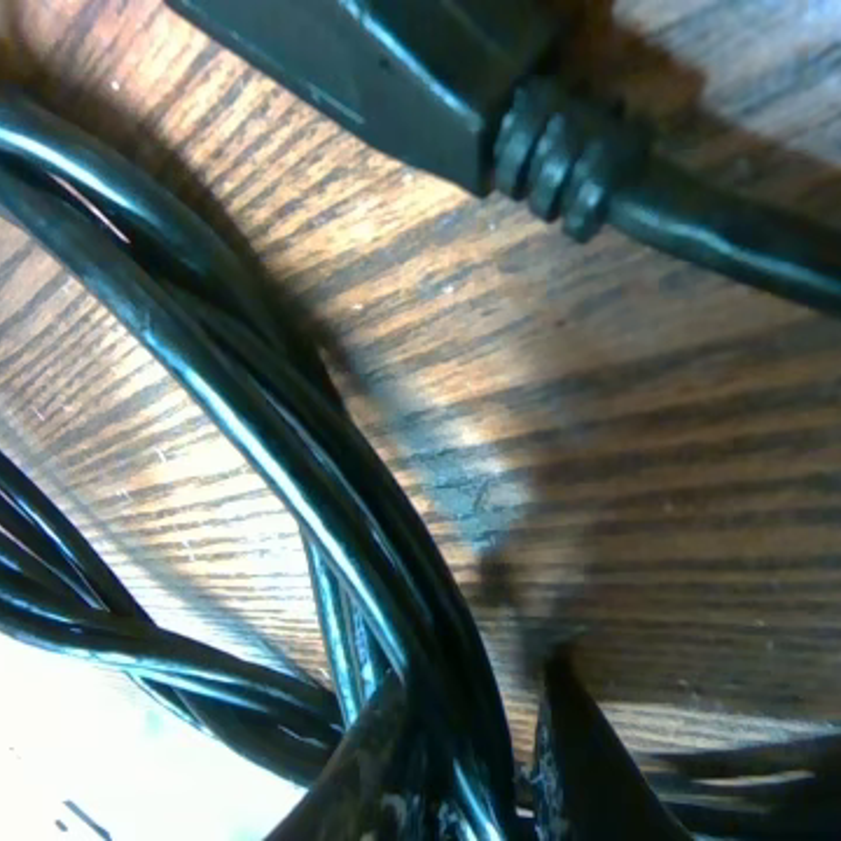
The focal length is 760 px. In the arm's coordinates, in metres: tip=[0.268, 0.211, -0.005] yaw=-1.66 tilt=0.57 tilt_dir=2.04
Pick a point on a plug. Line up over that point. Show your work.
Plug: pixel (412, 68)
Spot straight below the gripper: (521, 661)
Error right in the picture ≈ -0.003 m
Error up in the picture ≈ 0.075 m
Picture right, in the arm's axes = (cos(yaw), sin(yaw)) = (cos(-1.66), sin(-1.66)) = (-0.089, -0.996)
Picture up, in the arm's axes = (-sin(yaw), cos(yaw)) = (0.996, -0.089)
Move = error right × picture right + error up × picture up = -0.003 × (-0.089, -0.996) + 0.075 × (0.996, -0.089) = (0.075, -0.004) m
Goal = tip + move = (0.268, 0.211) + (0.075, -0.004) = (0.343, 0.207) m
Length of the move = √(0.075² + (-0.004)²) = 0.075 m
Lined up before moving (within 0.02 m)? 0.075 ≥ 0.02, so no
